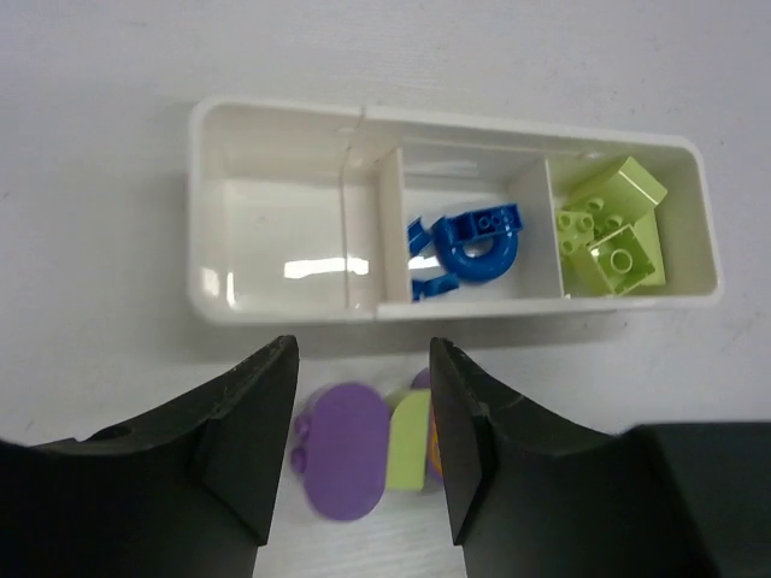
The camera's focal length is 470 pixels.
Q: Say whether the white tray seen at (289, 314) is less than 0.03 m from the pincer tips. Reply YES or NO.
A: NO
